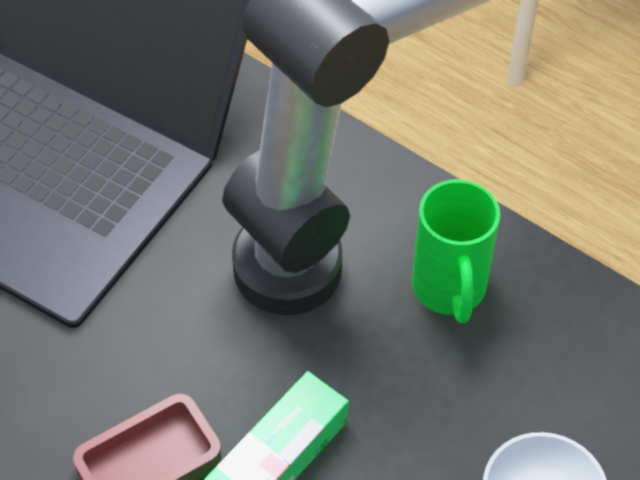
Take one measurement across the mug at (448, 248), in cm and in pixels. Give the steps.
Actual size ≈ 6.7 cm
Opposite edges: (416, 242), (491, 256)
Size in the image = √((491 - 416)² + (256 - 242)²) = 76 px
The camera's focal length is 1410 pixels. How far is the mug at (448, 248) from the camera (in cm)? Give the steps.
Distance = focal length · actual size / size in the image = 1410 · 6.7 / 76 = 124.3 cm
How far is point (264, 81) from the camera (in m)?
1.433
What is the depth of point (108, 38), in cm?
136.8
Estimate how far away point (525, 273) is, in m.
1.302
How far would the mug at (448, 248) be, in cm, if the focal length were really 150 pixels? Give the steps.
Distance = focal length · actual size / size in the image = 150 · 6.7 / 76 = 13.2 cm
